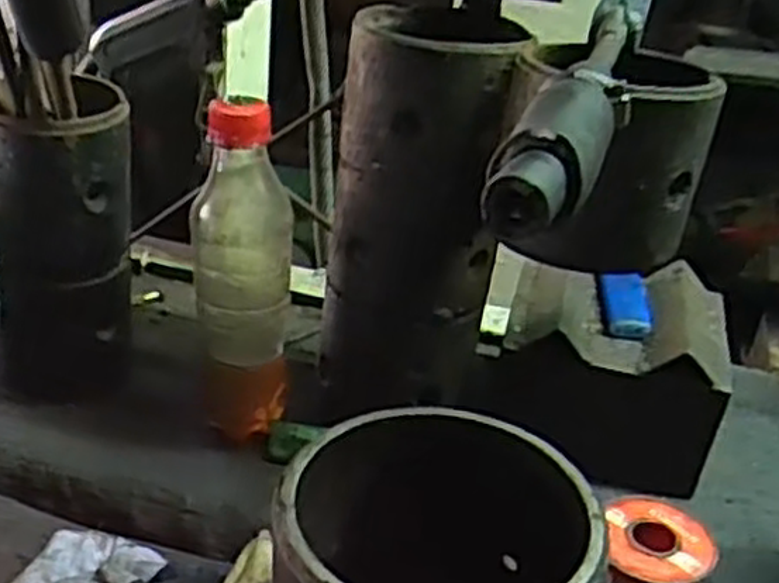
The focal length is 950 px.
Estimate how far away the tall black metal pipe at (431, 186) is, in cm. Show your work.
Opposite edges: (445, 8), (394, 405)
True size ≈ 21.3 cm
Size in pixels = √((445 − 394)² + (405 − 8)²) = 400 px
Depth = focal length × true size ÷ size in pixels = 950 × 21.3 ÷ 400 = 50.6 cm
